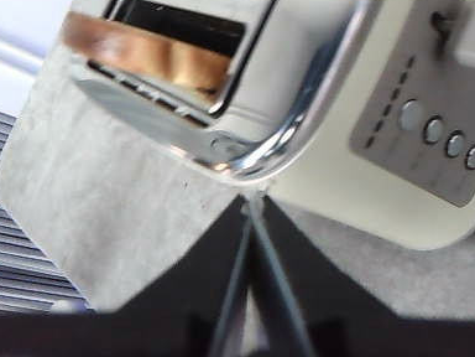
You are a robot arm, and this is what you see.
Input: On a mirror-reversed display of this view, which side of the grey button at x=454, y=146 would the toaster show up on, right or left?
Output: right
Input: If the toaster were removed, would the number of items to the left of the gripper, from the camera's view, go down?
Output: no
